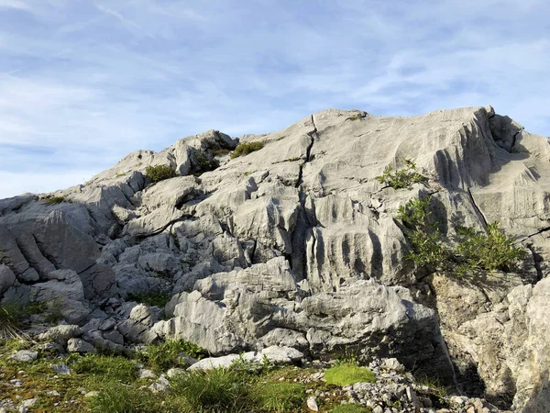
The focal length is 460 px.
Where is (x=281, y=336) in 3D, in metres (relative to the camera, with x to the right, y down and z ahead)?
(0.23, 4.39, 15.70)

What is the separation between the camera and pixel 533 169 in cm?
2638

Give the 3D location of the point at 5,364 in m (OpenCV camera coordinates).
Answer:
(-7.24, 4.25, 12.48)

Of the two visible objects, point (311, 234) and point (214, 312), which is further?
point (311, 234)

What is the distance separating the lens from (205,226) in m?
24.1

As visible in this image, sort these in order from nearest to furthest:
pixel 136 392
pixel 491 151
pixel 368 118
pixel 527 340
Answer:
pixel 136 392 → pixel 527 340 → pixel 491 151 → pixel 368 118

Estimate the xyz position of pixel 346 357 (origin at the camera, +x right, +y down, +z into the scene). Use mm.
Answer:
(2382, 4992, 15352)

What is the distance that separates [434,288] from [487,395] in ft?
17.5

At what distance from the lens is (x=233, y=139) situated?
1496 inches

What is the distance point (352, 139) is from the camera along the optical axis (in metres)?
30.4

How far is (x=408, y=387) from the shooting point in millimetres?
11266

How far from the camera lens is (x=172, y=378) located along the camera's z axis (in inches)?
458

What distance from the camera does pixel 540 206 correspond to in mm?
23719

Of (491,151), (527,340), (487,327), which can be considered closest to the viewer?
(527,340)

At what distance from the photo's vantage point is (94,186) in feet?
94.5

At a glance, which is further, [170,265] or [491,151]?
[491,151]

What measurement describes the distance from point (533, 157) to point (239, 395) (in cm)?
2425

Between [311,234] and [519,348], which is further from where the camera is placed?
[311,234]

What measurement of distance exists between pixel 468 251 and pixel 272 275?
34.0 ft

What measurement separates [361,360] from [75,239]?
11.9 meters

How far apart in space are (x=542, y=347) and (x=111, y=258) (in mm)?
17923

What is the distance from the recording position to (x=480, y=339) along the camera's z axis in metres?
20.2

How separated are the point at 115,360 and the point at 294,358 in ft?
17.4
